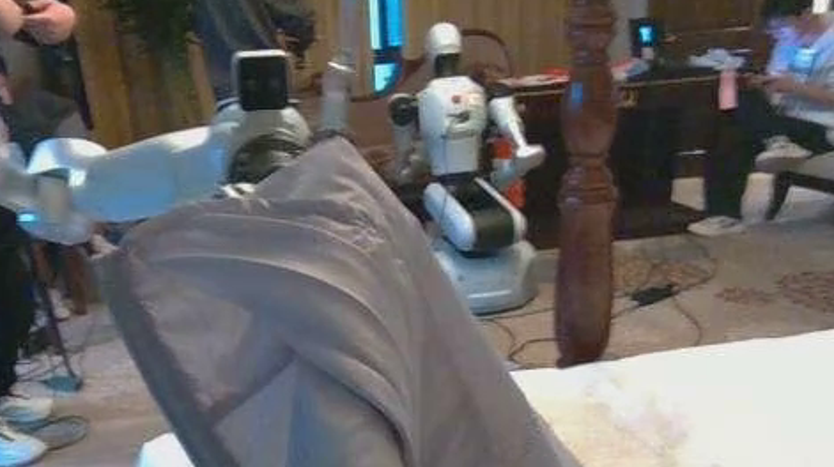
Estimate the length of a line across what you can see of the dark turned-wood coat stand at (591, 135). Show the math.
True size ≈ 7.2 cm
Opposite edges: (563, 135), (613, 136)
Size in pixels = √((613 - 563)² + (136 - 135)²) = 50 px
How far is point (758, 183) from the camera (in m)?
3.87
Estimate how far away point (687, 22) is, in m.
4.41
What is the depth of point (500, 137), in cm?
287.2
